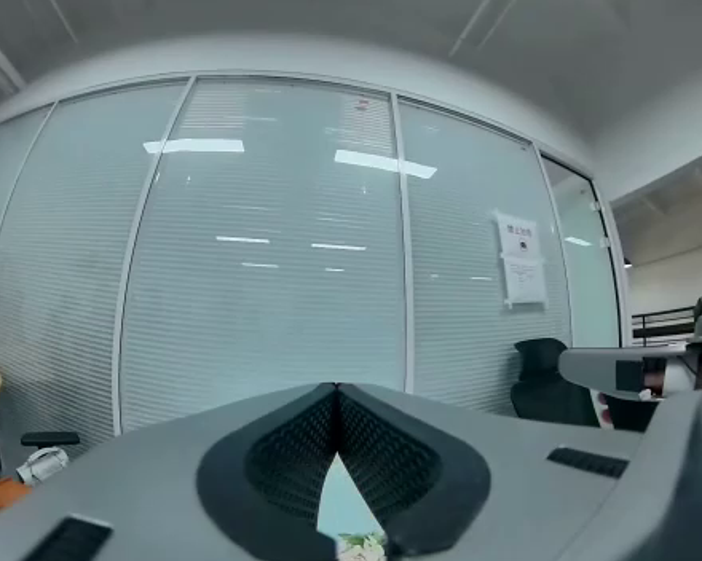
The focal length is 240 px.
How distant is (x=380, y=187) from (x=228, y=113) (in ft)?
2.72

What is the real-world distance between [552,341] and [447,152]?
1.14m

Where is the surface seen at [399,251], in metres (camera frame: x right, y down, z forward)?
(0.203, -0.122, 0.988)

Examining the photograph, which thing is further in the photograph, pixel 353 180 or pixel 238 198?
pixel 353 180

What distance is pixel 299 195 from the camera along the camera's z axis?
93.8 cm

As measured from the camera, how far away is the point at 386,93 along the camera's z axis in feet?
3.76

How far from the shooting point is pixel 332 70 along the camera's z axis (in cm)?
110.8

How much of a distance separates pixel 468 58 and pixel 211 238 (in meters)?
2.32

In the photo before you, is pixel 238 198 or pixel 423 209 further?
pixel 423 209

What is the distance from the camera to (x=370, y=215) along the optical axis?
98.8 centimetres

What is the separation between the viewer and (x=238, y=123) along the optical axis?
93.9 cm

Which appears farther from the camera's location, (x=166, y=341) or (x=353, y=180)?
(x=353, y=180)

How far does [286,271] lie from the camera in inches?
34.52

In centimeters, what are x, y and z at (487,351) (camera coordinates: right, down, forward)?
(62.7, 33.3, 102.0)

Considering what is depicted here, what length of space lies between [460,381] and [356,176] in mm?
1009

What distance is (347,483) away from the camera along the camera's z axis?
21.40 inches

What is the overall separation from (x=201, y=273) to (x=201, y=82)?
1098 millimetres

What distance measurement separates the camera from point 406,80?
3.992ft

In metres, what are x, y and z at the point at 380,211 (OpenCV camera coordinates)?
(0.128, -0.297, 1.003)

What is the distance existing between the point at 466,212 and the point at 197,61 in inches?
69.91

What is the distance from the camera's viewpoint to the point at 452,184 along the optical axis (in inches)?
44.61
